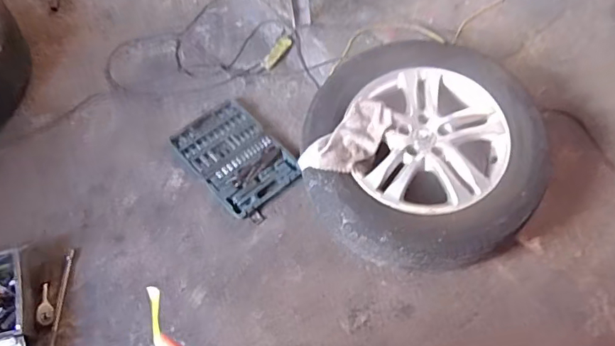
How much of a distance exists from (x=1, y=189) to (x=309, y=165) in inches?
38.52

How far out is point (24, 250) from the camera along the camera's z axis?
130.4 centimetres

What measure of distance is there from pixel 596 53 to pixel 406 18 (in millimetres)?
731

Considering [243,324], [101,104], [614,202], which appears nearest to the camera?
[243,324]

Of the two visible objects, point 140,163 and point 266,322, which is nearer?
point 266,322

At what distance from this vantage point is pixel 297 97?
1760mm

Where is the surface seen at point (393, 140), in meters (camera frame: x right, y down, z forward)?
(0.244, -0.093, 1.389)

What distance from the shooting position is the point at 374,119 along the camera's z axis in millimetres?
1412

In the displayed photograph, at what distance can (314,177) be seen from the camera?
135.9 centimetres

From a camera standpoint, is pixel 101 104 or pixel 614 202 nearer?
pixel 614 202

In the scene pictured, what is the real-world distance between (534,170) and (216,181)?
92.7cm

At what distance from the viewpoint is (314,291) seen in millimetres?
1403

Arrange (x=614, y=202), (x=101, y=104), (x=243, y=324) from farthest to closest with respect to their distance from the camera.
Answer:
(x=101, y=104), (x=614, y=202), (x=243, y=324)

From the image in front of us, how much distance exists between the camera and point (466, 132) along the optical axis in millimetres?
1393

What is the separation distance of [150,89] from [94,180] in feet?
1.32

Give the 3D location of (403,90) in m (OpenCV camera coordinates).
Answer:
(0.285, -0.246, 1.455)

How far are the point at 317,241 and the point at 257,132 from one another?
0.43 meters

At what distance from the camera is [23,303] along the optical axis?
1251mm

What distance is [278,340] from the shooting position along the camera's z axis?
133.0 centimetres

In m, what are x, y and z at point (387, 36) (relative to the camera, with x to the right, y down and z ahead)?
(0.306, -0.523, 1.870)

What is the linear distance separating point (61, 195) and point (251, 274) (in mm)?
671

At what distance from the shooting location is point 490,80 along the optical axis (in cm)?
143.3

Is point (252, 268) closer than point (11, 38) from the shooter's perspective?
Yes
